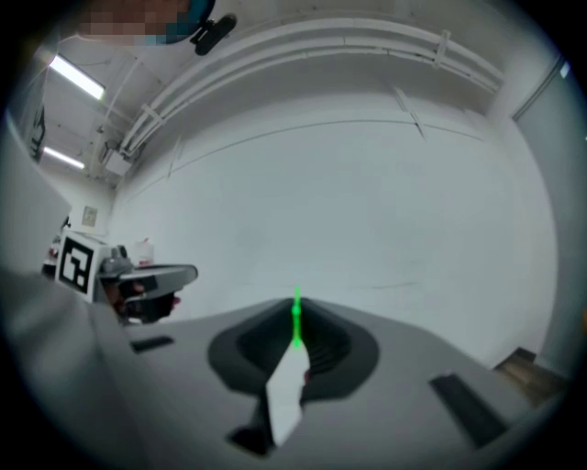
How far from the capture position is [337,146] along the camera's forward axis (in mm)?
767

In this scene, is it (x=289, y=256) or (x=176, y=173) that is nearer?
(x=289, y=256)

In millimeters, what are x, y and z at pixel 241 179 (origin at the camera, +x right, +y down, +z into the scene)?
(-380, -355, 884)

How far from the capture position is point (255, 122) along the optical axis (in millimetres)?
962

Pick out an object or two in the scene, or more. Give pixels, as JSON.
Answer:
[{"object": "green stick", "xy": [295, 322]}]

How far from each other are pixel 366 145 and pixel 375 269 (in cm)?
73.5

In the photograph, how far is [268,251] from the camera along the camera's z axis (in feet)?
2.517

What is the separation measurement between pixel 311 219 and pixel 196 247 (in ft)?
2.825

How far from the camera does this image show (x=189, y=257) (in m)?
0.904

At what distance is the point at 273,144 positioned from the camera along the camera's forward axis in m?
0.871

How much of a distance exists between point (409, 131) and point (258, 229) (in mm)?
1221

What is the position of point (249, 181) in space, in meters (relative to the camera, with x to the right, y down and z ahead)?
(-0.319, -0.331, 0.866)

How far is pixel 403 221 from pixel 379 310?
1.575 feet

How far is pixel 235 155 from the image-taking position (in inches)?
36.94

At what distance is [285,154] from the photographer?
0.835 m

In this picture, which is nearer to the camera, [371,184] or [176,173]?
[371,184]

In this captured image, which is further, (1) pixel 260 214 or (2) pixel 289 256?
(1) pixel 260 214

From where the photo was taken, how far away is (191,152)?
1.125 metres
